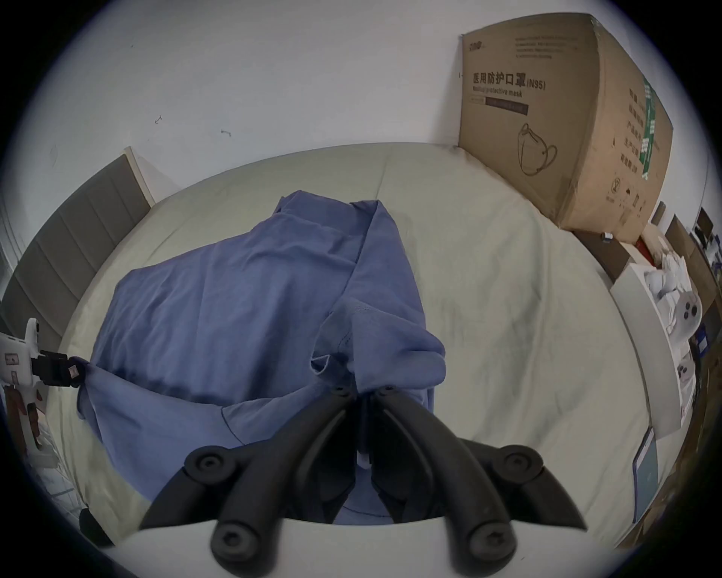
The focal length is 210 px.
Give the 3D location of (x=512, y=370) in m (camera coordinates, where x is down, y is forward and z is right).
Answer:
(0.072, 0.149, 0.134)

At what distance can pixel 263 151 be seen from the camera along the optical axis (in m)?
0.677

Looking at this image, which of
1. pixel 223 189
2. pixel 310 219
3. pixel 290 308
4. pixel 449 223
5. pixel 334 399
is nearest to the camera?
pixel 334 399

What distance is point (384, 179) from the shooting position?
1.346ft

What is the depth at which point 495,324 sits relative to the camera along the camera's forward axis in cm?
18.0

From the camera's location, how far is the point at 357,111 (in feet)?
1.972

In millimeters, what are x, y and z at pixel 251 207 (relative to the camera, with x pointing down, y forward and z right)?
(-170, 382, -227)

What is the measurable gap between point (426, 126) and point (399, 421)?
919 millimetres

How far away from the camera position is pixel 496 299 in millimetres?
199

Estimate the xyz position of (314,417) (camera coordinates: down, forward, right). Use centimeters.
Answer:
(4.8, 7.0, -1.8)

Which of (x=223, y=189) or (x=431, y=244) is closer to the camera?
(x=431, y=244)

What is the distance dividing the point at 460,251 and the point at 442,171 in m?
0.318

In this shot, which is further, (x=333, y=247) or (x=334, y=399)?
(x=333, y=247)

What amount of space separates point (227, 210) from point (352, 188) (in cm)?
28.0

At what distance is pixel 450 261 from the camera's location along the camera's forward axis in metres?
0.239

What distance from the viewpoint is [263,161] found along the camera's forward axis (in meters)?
0.663

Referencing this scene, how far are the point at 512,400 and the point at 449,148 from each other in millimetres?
798

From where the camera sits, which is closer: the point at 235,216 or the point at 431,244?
the point at 431,244

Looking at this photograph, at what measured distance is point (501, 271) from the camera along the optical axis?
0.734 feet

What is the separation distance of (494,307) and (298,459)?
0.709 feet

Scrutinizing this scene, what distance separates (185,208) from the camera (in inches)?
19.01

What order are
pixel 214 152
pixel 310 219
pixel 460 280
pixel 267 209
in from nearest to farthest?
pixel 460 280 → pixel 310 219 → pixel 267 209 → pixel 214 152

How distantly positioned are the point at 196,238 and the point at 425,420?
464 millimetres
